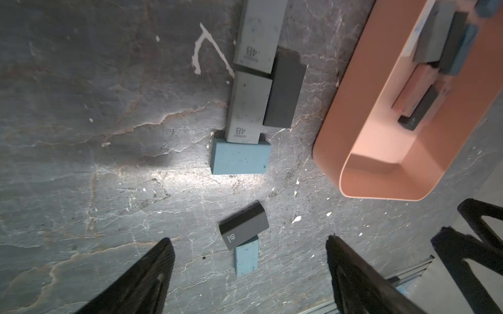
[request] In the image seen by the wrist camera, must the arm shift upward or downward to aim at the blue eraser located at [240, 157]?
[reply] Up
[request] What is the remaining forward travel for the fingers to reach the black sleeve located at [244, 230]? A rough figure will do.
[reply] 5 cm
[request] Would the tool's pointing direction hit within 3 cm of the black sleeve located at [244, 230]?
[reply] No
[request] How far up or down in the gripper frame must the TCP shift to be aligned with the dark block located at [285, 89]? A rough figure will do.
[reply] 7 cm up
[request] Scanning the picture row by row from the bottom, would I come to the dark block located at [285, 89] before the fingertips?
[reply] No
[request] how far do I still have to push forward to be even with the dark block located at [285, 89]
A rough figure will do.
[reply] 7 cm
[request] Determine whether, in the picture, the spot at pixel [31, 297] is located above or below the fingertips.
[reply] Below
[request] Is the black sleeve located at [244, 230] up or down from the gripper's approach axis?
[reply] Down
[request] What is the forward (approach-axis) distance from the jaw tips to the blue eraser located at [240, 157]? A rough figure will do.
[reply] 5 cm
